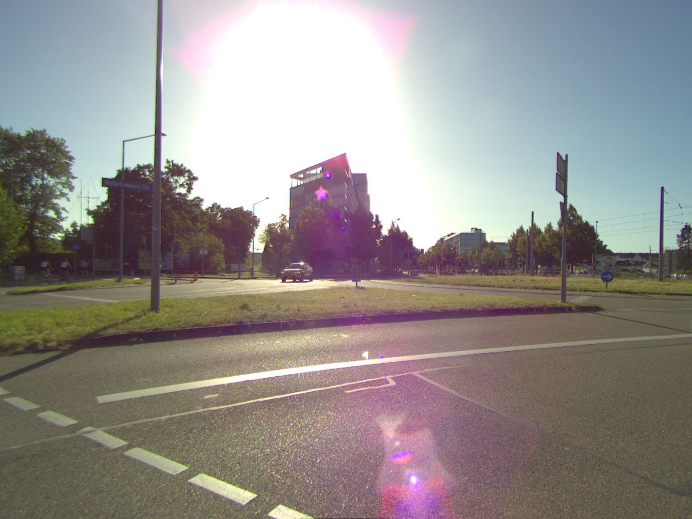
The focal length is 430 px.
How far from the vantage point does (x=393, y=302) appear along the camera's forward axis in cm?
1188

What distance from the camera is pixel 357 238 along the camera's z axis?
71516mm

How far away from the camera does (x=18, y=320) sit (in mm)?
8148

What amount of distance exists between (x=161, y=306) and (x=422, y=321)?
20.5 feet

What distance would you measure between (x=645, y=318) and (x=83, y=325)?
13.1m

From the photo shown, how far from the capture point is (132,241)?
5811 centimetres

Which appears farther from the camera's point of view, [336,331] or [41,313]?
[41,313]

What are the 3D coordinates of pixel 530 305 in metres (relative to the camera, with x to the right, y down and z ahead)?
(5.60, 1.35, 12.88)

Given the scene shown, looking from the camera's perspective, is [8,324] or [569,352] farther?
[8,324]

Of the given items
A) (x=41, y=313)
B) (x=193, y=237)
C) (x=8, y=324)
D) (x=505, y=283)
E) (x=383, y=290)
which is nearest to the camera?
(x=8, y=324)

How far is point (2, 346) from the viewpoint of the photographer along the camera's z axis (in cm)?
632

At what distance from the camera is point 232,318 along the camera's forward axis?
8.75m

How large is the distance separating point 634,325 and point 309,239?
58006 millimetres

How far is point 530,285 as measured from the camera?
78.5 ft

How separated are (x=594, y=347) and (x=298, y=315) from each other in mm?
5763

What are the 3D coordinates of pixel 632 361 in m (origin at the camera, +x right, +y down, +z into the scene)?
(4.47, 1.53, 6.58)

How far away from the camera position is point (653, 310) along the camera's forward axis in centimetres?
1310

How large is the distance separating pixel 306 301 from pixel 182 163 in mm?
56347

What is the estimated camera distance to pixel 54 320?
8.35m

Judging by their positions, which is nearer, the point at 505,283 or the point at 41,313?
the point at 41,313

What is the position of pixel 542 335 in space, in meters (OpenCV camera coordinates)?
(3.94, 1.47, 8.48)

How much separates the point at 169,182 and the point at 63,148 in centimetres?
1604

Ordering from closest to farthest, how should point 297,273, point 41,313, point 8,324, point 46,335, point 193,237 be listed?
1. point 46,335
2. point 8,324
3. point 41,313
4. point 297,273
5. point 193,237
